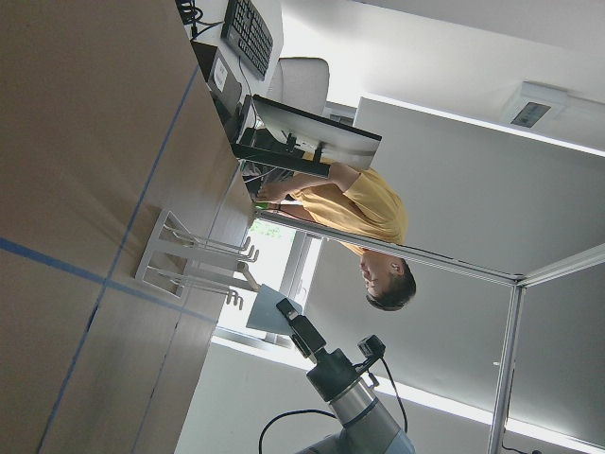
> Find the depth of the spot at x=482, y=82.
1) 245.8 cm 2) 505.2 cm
1)
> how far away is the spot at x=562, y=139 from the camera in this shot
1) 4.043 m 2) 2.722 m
2)
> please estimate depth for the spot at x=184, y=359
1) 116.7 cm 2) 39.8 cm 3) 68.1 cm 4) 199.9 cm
1)
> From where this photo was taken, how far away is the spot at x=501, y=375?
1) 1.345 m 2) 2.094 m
1)
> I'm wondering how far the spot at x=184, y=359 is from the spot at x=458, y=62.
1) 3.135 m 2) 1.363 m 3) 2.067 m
3)
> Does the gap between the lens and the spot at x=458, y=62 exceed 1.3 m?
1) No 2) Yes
2)
